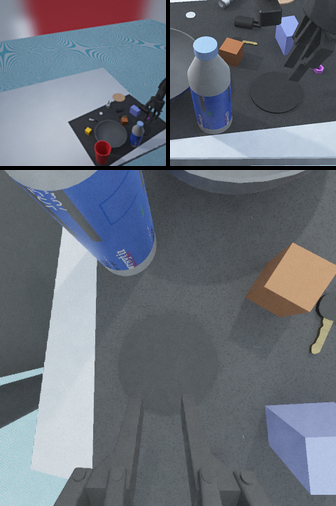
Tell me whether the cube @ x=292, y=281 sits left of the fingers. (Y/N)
N
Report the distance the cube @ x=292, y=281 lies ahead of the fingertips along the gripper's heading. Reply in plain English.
4.1 centimetres more.
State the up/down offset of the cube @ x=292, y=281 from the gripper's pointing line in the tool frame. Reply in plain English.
7.6 centimetres up relative to the gripper axis.
